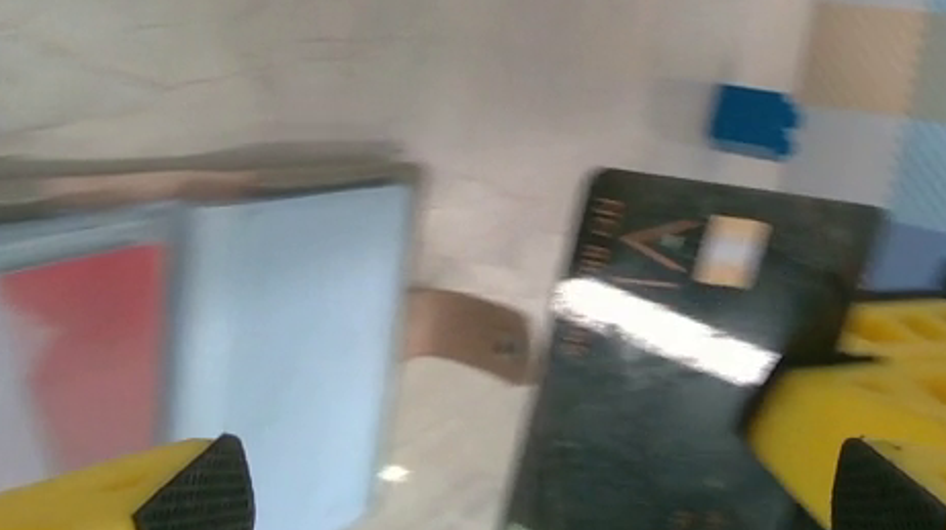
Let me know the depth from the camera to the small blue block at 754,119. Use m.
0.440 m
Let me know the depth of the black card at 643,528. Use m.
0.133 m
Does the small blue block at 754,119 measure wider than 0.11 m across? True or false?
False
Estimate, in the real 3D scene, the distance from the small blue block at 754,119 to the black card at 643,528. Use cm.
33.6 cm
